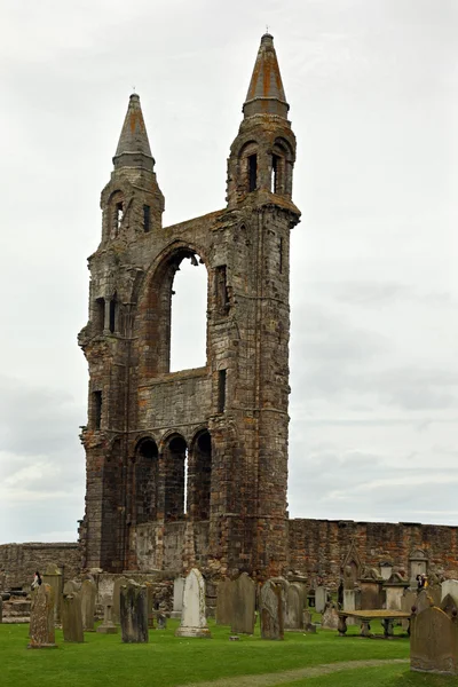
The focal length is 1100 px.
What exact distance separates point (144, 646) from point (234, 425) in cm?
1410

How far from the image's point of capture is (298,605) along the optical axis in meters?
21.7

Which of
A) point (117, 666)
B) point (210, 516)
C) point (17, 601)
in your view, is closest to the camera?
point (117, 666)

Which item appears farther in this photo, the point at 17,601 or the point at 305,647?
the point at 17,601

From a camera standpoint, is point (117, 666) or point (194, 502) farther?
point (194, 502)

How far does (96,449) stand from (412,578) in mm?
11631

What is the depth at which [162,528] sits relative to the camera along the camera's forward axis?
3403 cm

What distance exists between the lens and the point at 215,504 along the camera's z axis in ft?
103

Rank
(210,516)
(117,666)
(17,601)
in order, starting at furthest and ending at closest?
(210,516) > (17,601) > (117,666)

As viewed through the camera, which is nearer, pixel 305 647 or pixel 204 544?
pixel 305 647

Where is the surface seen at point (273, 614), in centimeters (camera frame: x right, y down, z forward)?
(78, 476, 1930)

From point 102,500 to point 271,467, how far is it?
6.58 metres

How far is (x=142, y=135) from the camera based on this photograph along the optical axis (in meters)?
39.5

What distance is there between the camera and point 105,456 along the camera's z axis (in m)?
35.5

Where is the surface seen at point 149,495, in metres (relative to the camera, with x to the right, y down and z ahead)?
(-2.61, 4.98, 35.97)

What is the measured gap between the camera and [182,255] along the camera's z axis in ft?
119

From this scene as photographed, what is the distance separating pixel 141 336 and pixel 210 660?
21089mm

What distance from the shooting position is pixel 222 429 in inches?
1238

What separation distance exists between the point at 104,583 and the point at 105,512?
9.50 m

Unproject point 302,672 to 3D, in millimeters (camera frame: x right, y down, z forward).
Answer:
(1035, 4613, 15367)

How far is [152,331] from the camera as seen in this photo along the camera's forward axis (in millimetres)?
36281

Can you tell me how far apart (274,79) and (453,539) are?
53.3 feet

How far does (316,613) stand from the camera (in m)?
27.3
